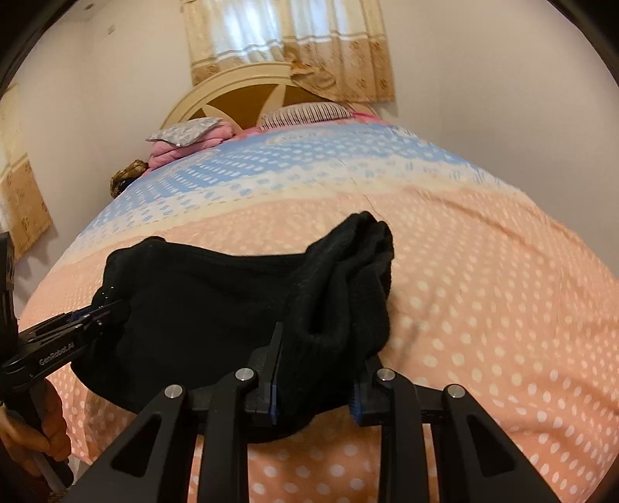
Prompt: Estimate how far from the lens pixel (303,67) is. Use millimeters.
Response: 1266

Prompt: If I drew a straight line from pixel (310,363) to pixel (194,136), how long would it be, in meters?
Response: 1.488

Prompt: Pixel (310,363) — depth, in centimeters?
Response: 7.6

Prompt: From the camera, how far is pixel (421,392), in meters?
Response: 0.067

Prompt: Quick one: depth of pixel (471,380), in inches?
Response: 5.2

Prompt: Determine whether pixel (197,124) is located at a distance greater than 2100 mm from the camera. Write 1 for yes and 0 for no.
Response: 0

